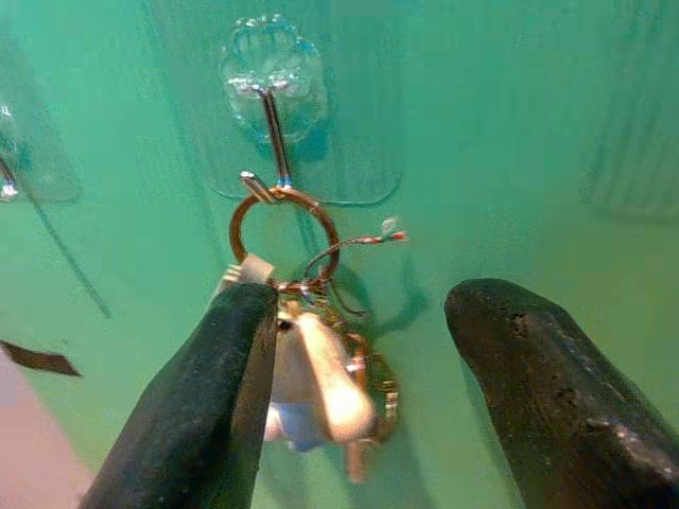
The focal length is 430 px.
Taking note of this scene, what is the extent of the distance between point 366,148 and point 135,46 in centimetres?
6.5

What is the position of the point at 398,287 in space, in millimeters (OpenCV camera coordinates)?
(16, 11, 116)

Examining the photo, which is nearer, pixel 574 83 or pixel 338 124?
pixel 574 83

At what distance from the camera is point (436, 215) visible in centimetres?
10.2

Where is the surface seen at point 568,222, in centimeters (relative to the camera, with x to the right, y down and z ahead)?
(4.9, -0.6, 9.1)

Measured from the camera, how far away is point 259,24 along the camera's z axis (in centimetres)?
9.4

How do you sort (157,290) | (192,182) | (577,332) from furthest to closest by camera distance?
(157,290), (192,182), (577,332)

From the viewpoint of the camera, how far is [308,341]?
115 millimetres

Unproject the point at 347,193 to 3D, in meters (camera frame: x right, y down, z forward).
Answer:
(0.002, -0.014, 0.107)

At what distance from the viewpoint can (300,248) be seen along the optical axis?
121 mm

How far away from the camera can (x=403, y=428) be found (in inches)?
5.49

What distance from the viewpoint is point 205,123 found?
0.366 ft

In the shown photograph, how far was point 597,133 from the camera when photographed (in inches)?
3.22

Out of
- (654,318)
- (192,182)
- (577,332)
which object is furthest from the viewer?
(192,182)

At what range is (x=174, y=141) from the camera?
4.65 inches

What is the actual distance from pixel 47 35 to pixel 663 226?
0.16 meters

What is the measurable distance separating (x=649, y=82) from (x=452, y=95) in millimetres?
34

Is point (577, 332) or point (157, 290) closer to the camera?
point (577, 332)

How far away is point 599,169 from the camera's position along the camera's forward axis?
3.32 inches

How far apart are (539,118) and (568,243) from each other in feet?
0.09

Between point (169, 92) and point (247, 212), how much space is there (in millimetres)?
37

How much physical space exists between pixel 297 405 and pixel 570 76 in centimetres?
9.9

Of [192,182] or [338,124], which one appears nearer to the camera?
[338,124]
